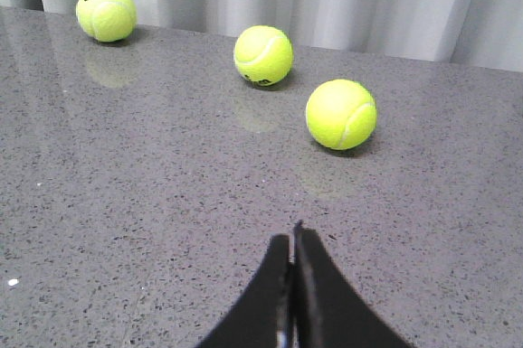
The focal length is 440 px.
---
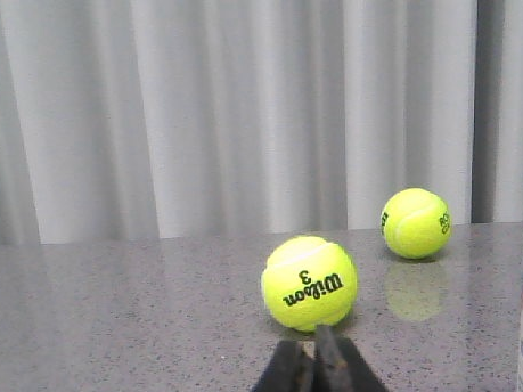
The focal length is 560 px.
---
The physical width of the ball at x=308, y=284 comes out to 6.6 centimetres.
